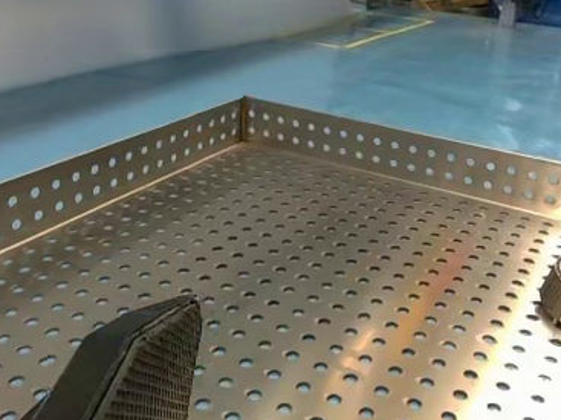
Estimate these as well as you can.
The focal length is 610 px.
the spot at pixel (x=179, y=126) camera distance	46 centimeters.
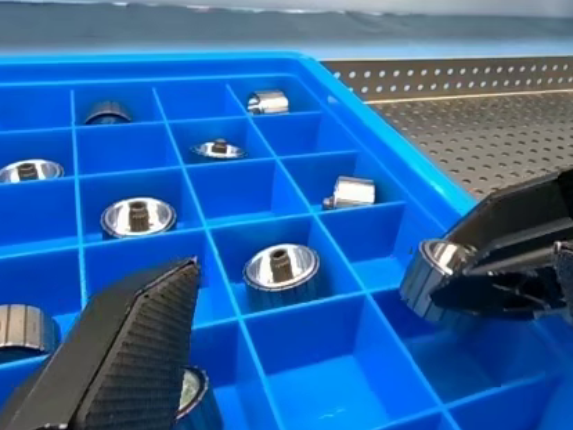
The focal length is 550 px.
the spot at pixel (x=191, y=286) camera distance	10 centimeters.
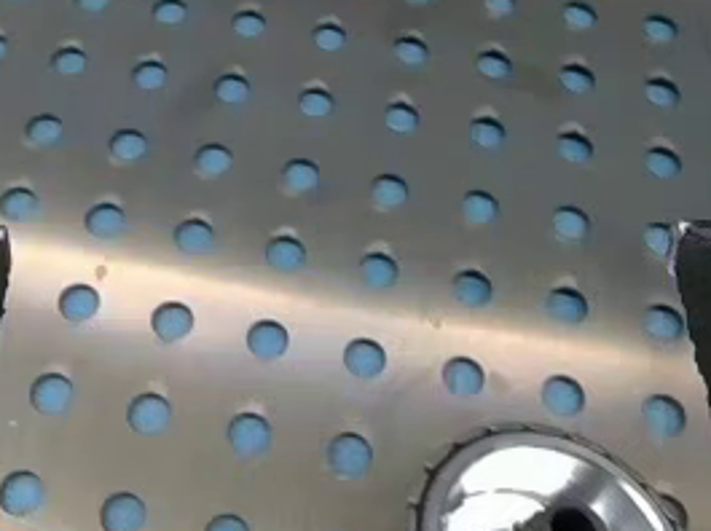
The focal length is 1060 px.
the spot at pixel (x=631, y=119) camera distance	21 centimeters.
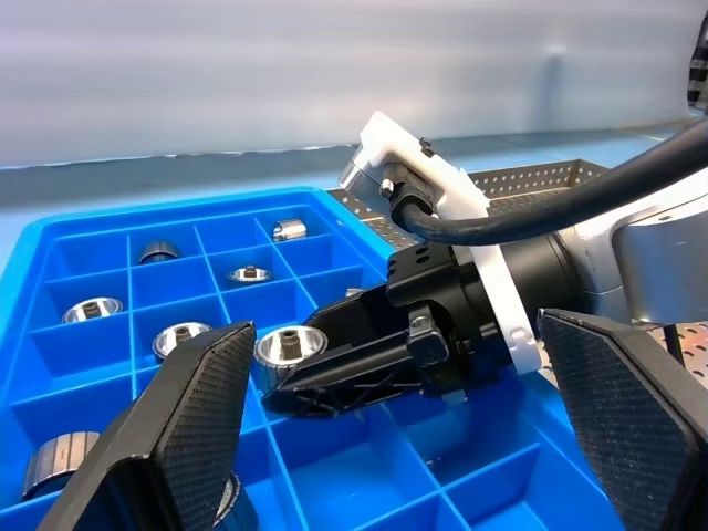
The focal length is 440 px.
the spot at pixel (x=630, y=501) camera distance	7 centimeters.
